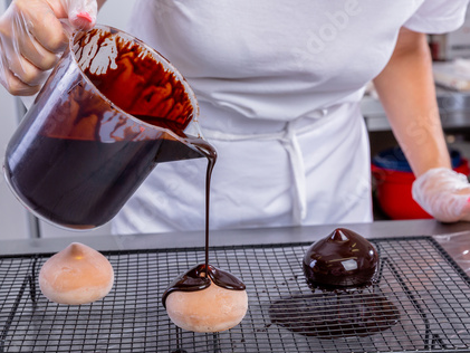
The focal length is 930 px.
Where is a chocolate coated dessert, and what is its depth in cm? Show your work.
Location: (341, 261)
Edges: (304, 267), (377, 256)
Span in pixels = √((377 − 304)² + (267 − 256)²) = 74 px
True span ≈ 6.9 cm
Distance = focal length × true span ÷ span in pixels = 930 × 6.9 ÷ 74 = 86.7 cm
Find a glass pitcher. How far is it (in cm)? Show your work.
Location: (101, 129)
Edges: (29, 209), (165, 59)
Span in pixels = √((165 − 29)² + (209 − 59)²) = 202 px
True span ≈ 16.1 cm
Distance = focal length × true span ÷ span in pixels = 930 × 16.1 ÷ 202 = 74.1 cm
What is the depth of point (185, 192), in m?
1.088
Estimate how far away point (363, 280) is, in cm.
87.2
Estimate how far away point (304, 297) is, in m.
0.865
